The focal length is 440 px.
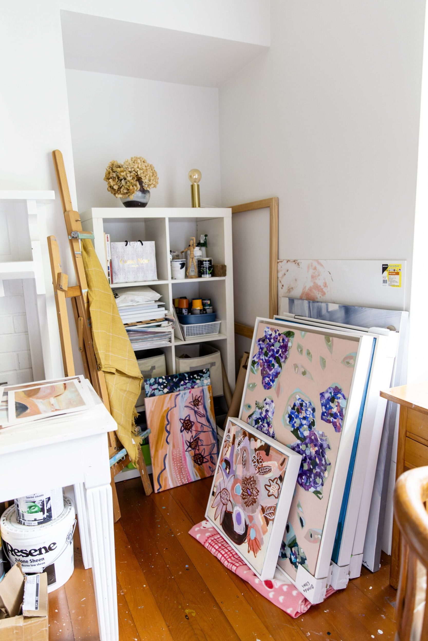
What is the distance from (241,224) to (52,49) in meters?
1.32

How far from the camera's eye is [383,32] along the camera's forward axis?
1586 millimetres

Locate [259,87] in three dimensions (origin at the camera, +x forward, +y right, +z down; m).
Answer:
(2.38, 0.25, -1.27)

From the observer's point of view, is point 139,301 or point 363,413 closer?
point 363,413

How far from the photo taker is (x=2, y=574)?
1.68m

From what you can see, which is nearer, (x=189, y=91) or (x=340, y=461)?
(x=340, y=461)

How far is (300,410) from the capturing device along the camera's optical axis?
1.74m

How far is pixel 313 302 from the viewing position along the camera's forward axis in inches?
80.3

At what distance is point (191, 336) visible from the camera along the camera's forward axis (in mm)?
2543

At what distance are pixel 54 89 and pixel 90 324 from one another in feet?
3.39

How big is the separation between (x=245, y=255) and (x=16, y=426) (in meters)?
1.77

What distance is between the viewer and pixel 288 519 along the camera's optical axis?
5.60 ft

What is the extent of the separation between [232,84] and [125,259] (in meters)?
1.29

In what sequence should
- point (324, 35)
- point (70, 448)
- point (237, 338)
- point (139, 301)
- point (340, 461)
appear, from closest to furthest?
point (70, 448)
point (340, 461)
point (324, 35)
point (139, 301)
point (237, 338)

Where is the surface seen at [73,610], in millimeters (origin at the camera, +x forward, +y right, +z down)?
(1580, -505, 1043)

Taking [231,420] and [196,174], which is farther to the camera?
[196,174]

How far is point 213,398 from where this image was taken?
261 centimetres

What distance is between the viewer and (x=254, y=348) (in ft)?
6.84

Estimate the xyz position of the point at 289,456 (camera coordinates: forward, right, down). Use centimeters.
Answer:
(166, 29, 51)

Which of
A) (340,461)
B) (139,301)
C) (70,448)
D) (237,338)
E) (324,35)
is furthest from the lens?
(237,338)

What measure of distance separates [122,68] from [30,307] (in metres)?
1.47

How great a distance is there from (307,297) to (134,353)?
2.98 feet

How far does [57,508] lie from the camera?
1.70 metres
